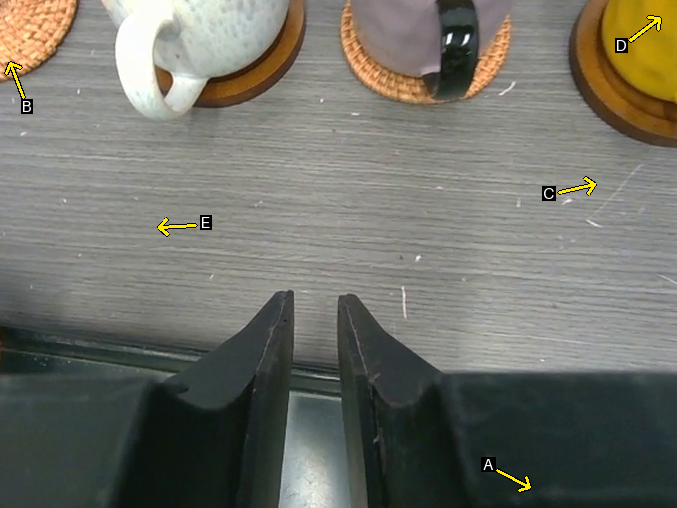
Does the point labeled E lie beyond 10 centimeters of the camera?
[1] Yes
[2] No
1
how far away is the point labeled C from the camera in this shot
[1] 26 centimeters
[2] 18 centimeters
1
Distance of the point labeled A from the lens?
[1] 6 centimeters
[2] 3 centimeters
2
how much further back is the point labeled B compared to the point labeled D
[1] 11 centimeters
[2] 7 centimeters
2
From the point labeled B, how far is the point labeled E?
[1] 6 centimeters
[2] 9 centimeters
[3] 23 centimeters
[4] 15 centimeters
4
